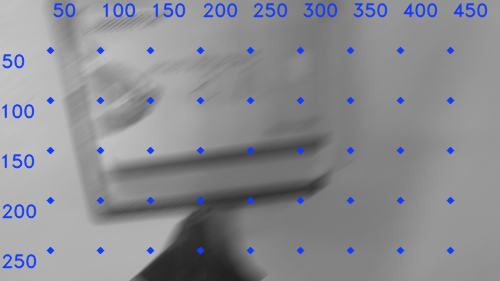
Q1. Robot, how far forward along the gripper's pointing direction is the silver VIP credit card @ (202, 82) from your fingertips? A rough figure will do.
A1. 3 centimeters

